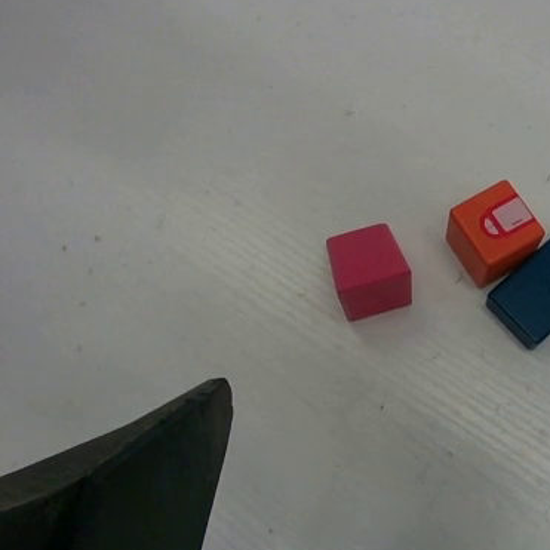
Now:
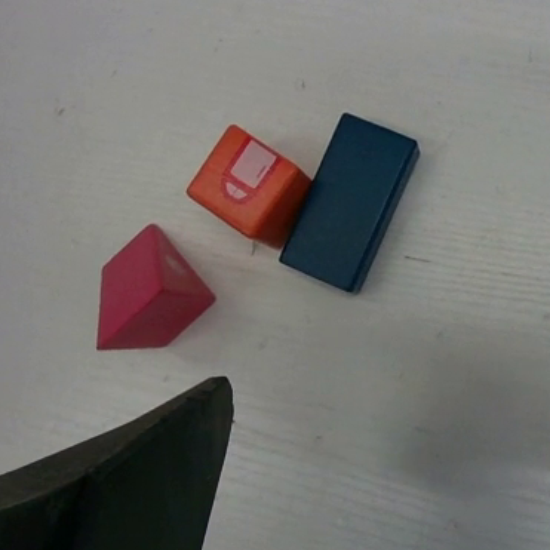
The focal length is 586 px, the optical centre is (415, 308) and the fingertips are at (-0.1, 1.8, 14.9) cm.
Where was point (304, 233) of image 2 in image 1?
[515, 284]
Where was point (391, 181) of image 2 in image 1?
out of view
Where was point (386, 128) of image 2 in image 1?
out of view
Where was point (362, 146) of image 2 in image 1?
out of view
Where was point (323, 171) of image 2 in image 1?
[548, 246]
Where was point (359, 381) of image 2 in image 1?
[503, 421]
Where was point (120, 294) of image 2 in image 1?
[358, 261]
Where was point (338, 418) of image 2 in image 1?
[473, 444]
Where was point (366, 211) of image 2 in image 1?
out of view
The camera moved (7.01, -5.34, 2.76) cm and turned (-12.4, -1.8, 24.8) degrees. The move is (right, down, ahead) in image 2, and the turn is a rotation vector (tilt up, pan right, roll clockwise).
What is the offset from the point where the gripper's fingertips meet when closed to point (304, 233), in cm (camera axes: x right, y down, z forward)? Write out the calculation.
Match in image 1: (515, 284)
Lens distortion: small
Without the rotation = (515, 284) rotated by (12.4, 1.8, -24.8) degrees = (490, 111)
Parallax in x = 490 − 304 = 186 px
Pixels from centre = 490 − 415 = 75 px
Depth = (focal length × move right − pixels from centre × move ahead) / parallax = (586 × 7.01 − 75 × 2.76) / 186 = (4107.86 − 207) / 186 = 3900.86 / 186 = 21.0 cm
Right of the camera = (x − centre x) × depth / focal length = (304 − 415) × 21.0 / 586 = -4.0 cm
Down from the camera = (y − centre y) × depth / focal length = (233 − 308) × 21.0 / 586 = -2.7 cm
From the fingertips = (right, down, depth) − fingertips = (-4.0, -2.7, 21.0) − (-0.1, 1.8, 14.9) = (-3.9, -4.5, 6.1) cm
Between the fingers? no
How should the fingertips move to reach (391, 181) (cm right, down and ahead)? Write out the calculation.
Match in image 1: out of view, so can't triangulate
Depth ≈ 20.4 cm
Right of the camera = (x − centre x) × depth / focal length = (391 − 415) × 20.4 / 586 = -0.8 cm
Down from the camera = (y − centre y) × depth / focal length = (181 − 308) × 20.4 / 586 = -4.4 cm
From the fingertips = (right, down, depth) − fingertips = (-0.8, -4.4, 20.4) − (-0.1, 1.8, 14.9) = (-0.7, -6.2, 5.5) cm
Between the fingers? no
